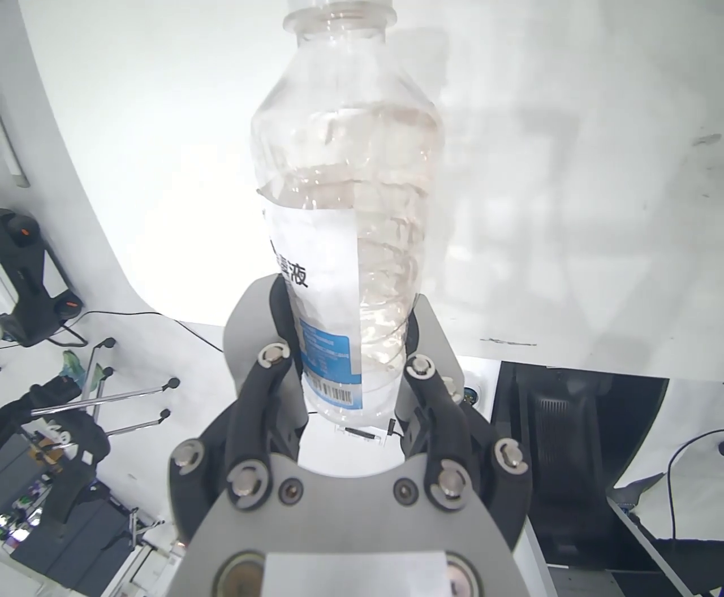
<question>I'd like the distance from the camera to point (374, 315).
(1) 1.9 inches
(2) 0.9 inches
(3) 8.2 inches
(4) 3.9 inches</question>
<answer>(4) 3.9 inches</answer>
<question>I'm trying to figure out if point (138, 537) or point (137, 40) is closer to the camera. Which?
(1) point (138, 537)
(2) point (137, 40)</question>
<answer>(2) point (137, 40)</answer>
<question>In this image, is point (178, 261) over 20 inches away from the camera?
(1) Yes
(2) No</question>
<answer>(2) No</answer>
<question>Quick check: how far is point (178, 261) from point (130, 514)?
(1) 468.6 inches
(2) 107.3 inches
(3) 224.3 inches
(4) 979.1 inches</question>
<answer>(3) 224.3 inches</answer>
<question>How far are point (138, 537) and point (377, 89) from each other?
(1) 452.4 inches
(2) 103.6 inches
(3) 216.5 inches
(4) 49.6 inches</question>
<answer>(3) 216.5 inches</answer>
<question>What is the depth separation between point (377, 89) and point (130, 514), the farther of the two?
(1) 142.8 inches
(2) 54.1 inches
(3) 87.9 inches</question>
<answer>(1) 142.8 inches</answer>
